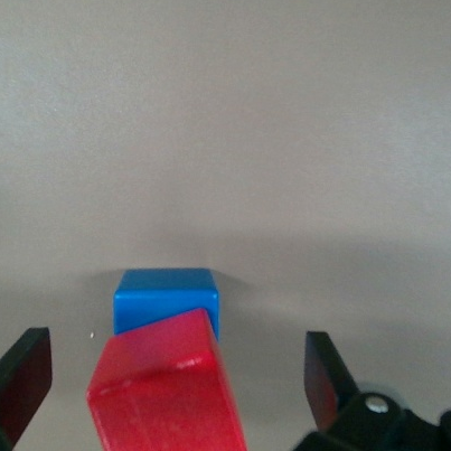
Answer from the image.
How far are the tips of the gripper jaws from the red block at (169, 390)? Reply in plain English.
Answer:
Looks like 1.7cm.
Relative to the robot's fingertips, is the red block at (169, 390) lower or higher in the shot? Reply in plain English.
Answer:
In the shot, the red block at (169, 390) appears lower than the robot's fingertips.
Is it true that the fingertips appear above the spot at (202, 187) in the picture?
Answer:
No.
